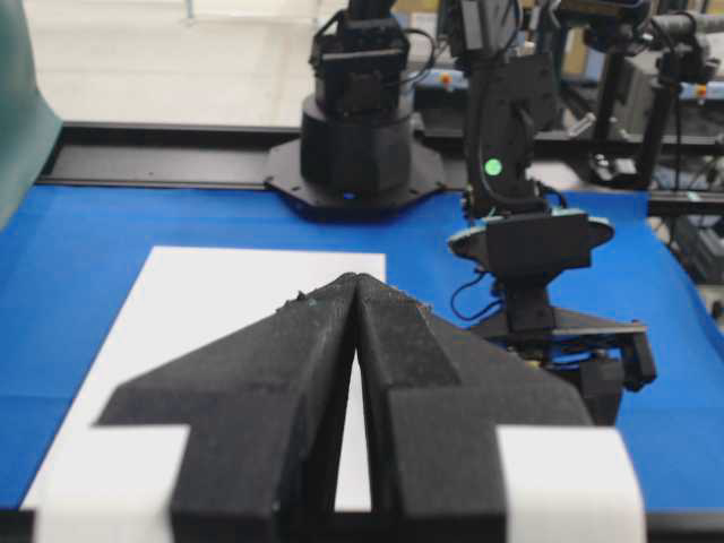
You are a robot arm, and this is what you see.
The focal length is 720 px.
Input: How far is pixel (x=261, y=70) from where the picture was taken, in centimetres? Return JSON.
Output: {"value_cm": 278.9}
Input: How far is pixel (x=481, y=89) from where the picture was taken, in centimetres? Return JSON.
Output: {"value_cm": 53.8}
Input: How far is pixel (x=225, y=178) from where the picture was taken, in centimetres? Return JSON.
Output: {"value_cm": 81.4}
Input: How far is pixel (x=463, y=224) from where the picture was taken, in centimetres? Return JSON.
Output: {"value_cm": 74.2}
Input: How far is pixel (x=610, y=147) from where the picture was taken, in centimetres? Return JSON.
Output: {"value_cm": 88.7}
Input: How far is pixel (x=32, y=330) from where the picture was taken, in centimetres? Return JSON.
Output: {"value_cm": 57.1}
